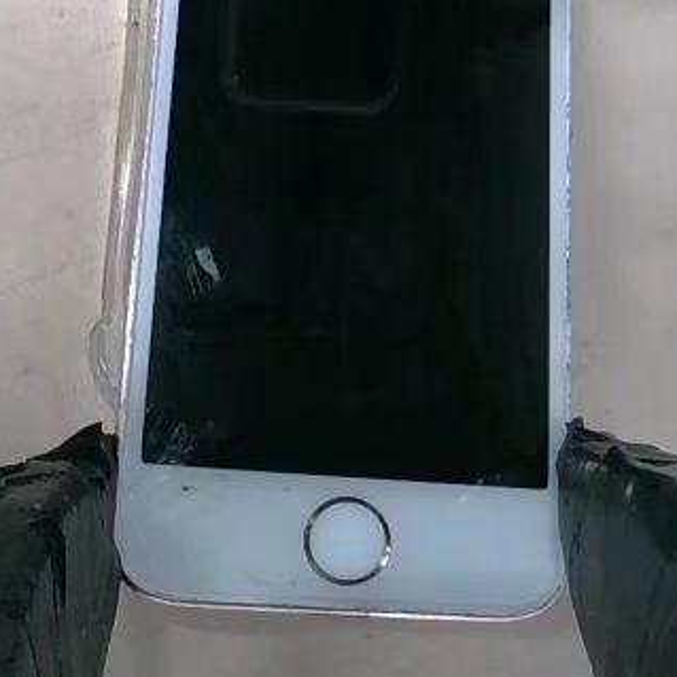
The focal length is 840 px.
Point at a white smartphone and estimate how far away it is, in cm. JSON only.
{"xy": [342, 391], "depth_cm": 10.0}
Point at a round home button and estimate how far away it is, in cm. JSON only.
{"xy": [346, 537], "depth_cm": 9.7}
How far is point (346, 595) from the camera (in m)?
0.097
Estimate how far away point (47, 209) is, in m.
0.114
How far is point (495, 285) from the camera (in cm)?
10.3
